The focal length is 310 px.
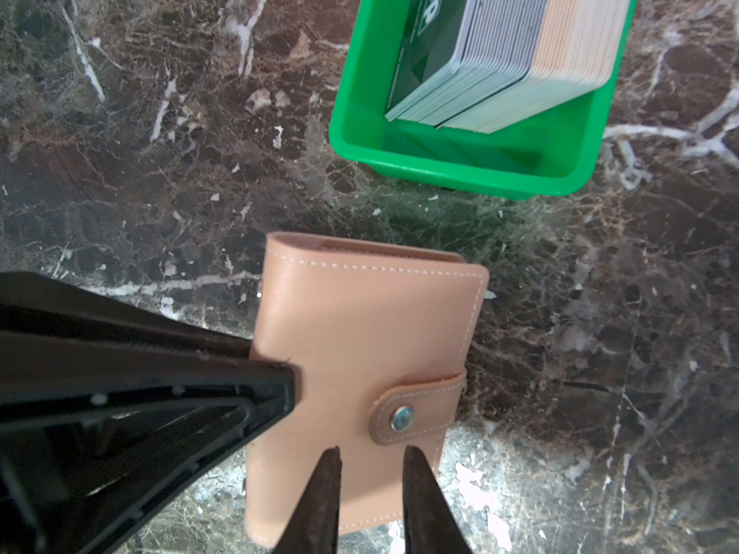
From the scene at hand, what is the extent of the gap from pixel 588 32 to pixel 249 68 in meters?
0.171

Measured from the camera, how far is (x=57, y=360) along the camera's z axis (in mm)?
65

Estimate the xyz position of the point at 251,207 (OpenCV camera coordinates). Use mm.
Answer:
(-68, -37, 181)

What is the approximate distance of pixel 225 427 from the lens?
0.294 feet

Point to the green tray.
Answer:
(457, 167)

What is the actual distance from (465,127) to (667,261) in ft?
0.329

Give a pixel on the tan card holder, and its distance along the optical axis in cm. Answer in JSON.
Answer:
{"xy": [361, 326], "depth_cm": 9.7}

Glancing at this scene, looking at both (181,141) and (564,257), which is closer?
(564,257)

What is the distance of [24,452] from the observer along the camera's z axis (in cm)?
6.5

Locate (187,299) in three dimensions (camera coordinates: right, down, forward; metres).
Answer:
(-0.111, 0.013, 0.188)

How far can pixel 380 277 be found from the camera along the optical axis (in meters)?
0.095

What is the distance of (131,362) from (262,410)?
0.120ft

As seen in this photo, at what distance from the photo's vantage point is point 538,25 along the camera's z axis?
0.353 feet

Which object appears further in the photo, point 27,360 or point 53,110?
point 53,110

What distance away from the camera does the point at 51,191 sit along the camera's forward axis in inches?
8.82

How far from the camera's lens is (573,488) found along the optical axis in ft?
0.429

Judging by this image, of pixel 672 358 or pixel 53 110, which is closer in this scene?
pixel 672 358

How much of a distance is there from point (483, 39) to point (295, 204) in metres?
0.111

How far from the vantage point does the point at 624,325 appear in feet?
0.432
